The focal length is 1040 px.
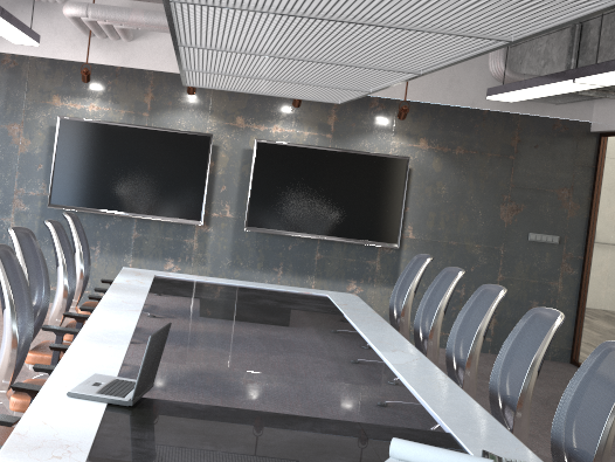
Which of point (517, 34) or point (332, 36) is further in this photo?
point (332, 36)

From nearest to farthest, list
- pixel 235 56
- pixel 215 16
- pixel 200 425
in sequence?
pixel 200 425 → pixel 215 16 → pixel 235 56

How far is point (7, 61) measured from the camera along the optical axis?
10.5 metres

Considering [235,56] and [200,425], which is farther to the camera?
[235,56]

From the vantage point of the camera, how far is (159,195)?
10.6 m

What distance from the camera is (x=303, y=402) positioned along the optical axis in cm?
439

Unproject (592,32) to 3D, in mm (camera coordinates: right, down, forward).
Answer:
(2324, -1637, 8737)

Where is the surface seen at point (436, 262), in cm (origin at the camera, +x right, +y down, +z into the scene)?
(134, 33, 1109)

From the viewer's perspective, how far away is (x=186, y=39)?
5.32 metres

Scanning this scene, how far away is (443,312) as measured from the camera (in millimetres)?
6985

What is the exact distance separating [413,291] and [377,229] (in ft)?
9.83

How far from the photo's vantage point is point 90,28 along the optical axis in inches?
382

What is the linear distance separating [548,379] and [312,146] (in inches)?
127

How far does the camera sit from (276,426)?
12.9 feet

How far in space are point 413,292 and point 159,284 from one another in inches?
75.0

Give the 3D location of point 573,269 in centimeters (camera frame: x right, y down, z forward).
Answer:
(277, 40, 1124)

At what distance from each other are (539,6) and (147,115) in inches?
304

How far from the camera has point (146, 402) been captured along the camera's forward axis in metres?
4.01

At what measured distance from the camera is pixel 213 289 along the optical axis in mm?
7671

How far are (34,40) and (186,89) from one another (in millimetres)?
2825

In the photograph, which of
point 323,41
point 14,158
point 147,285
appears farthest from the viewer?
point 14,158

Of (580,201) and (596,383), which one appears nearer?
(596,383)

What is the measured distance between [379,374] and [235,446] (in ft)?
5.75
